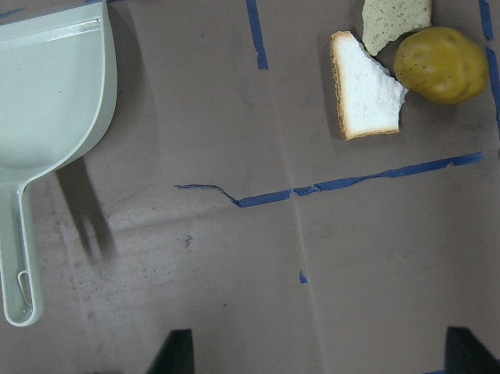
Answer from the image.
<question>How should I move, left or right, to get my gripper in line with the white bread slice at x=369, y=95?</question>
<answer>right</answer>
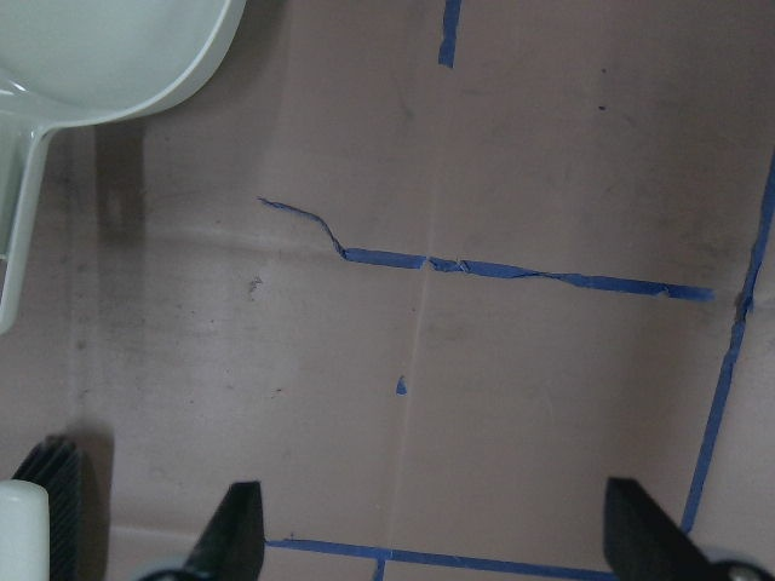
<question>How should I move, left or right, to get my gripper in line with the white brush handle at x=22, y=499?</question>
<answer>left</answer>
